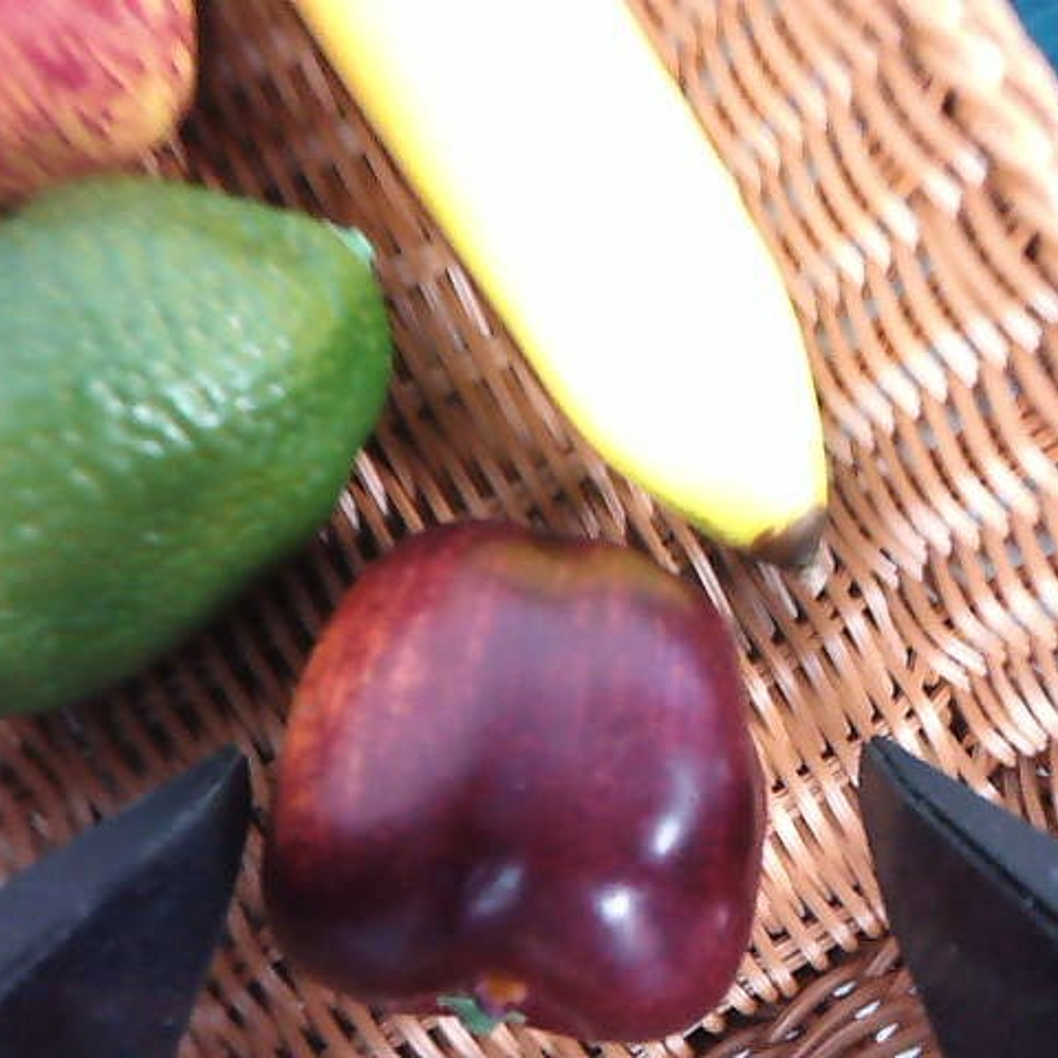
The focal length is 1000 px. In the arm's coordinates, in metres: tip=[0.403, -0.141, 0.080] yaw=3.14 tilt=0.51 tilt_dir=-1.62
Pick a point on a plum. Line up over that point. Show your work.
Plum: at (521, 783)
Going straight down, the gripper lands at: (566, 770)
Gap right in the picture ≈ -0.005 m
Gap up in the picture ≈ 0.000 m
Picture right, in the arm's axes = (cos(yaw), sin(yaw)) = (cos(3.14), sin(3.14)) = (-1.000, 0.002)
Picture up, in the arm's axes = (-sin(yaw), cos(yaw)) = (-0.002, -1.000)
Move = gap right × picture right + gap up × picture up = -0.005 × (-1.000, 0.002) + 0.000 × (-0.002, -1.000) = (0.005, 0.000) m
Goal = tip + move = (0.403, -0.141) + (0.005, 0.000) = (0.408, -0.141) m
Length of the move = √(0.005² + 0.000²) = 0.005 m
Lined up to begin with (within 0.02 m)? 0.005 < 0.02, so yes
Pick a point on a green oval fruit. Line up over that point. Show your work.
Green oval fruit: at (80, 441)
Going straight down, the gripper lands at: (566, 770)
Gap right in the picture ≈ -0.055 m
Gap up in the picture ≈ 0.038 m
Picture right, in the arm's axes = (cos(yaw), sin(yaw)) = (cos(3.14), sin(3.14)) = (-1.000, 0.002)
Picture up, in the arm's axes = (-sin(yaw), cos(yaw)) = (-0.002, -1.000)
Move = gap right × picture right + gap up × picture up = -0.055 × (-1.000, 0.002) + 0.038 × (-0.002, -1.000) = (0.055, -0.038) m
Goal = tip + move = (0.403, -0.141) + (0.055, -0.038) = (0.458, -0.179) m
Length of the move = √(0.055² + (-0.038)²) = 0.067 m
Lined up to begin with (within 0.02 m)? 0.067 ≥ 0.02, so no
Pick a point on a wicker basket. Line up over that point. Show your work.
Wicker basket: at (1028, 508)
Going straight down, the gripper lands at: (566, 770)
Gap right in the picture ≈ 0.066 m
Gap up in the picture ≈ 0.034 m
Picture right, in the arm's axes = (cos(yaw), sin(yaw)) = (cos(3.14), sin(3.14)) = (-1.000, 0.002)
Picture up, in the arm's axes = (-sin(yaw), cos(yaw)) = (-0.002, -1.000)
Move = gap right × picture right + gap up × picture up = 0.066 × (-1.000, 0.002) + 0.034 × (-0.002, -1.000) = (-0.066, -0.034) m
Goal = tip + move = (0.403, -0.141) + (-0.066, -0.034) = (0.337, -0.175) m
Length of the move = √((-0.066)² + (-0.034)²) = 0.074 m
Lined up to begin with (within 0.02 m)? 0.074 ≥ 0.02, so no
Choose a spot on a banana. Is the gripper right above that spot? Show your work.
Banana: at (587, 265)
Going straight down, the gripper lands at: (566, 770)
Gap right in the picture ≈ 0.004 m
Gap up in the picture ≈ 0.065 m
Picture right, in the arm's axes = (cos(yaw), sin(yaw)) = (cos(3.14), sin(3.14)) = (-1.000, 0.002)
Picture up, in the arm's axes = (-sin(yaw), cos(yaw)) = (-0.002, -1.000)
Move = gap right × picture right + gap up × picture up = 0.004 × (-1.000, 0.002) + 0.065 × (-0.002, -1.000) = (-0.004, -0.065) m
Goal = tip + move = (0.403, -0.141) + (-0.004, -0.065) = (0.399, -0.206) m
Length of the move = √((-0.004)² + (-0.065)²) = 0.065 m
Lined up (within 0.02 m)? 0.065 ≥ 0.02, so no
